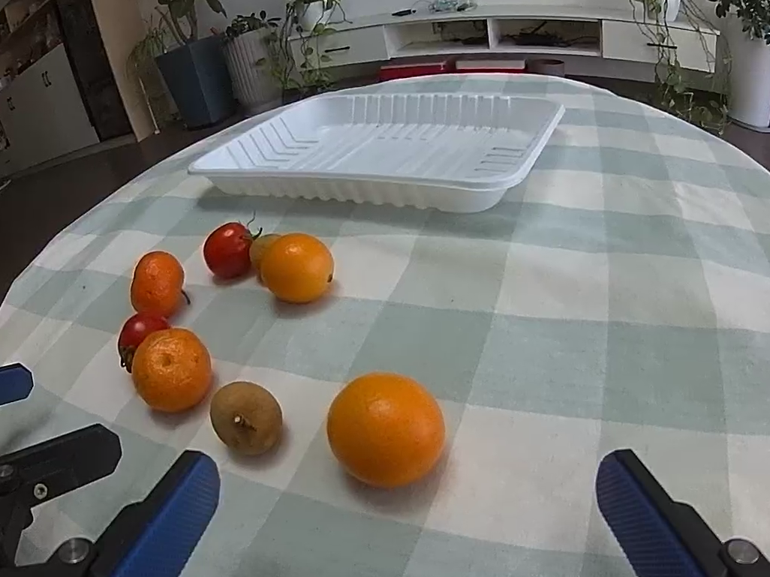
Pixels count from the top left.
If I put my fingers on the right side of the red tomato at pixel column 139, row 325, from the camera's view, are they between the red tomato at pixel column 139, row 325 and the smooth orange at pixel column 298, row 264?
yes
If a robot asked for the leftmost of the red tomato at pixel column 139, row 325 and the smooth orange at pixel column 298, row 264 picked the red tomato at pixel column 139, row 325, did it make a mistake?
no
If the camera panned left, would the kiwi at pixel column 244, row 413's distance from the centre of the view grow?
no
